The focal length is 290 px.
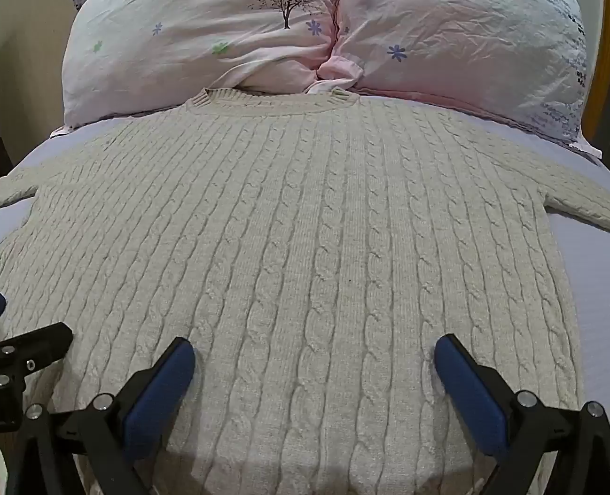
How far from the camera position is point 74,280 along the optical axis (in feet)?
0.459

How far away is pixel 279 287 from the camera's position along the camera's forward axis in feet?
0.437

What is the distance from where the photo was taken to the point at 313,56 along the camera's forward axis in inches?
13.61

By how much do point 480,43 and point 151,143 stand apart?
1.381ft

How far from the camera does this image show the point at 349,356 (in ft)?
0.355

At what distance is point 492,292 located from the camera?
4.86 inches

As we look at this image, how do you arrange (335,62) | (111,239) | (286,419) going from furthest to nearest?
(335,62)
(111,239)
(286,419)

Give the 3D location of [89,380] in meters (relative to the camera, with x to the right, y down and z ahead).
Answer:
(-0.103, 0.060, 0.096)

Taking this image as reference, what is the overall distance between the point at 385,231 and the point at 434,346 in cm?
7.1

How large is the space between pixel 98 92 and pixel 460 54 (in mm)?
551

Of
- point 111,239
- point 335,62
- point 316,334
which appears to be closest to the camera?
point 316,334

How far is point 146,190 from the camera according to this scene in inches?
7.91

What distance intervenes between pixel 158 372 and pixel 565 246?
25.8cm

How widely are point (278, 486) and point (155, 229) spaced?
0.512 feet

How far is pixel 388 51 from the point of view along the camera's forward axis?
0.303m

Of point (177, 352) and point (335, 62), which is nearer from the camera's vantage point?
point (177, 352)

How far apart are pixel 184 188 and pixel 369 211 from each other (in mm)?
132

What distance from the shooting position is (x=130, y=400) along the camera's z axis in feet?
0.208

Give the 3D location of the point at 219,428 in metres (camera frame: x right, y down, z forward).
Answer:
(-0.033, 0.066, 0.089)

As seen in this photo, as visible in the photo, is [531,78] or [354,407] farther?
[531,78]

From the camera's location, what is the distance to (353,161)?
8.35 inches

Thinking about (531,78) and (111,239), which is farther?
(531,78)

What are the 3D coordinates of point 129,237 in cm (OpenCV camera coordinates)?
(-11.5, -0.8, 16.3)
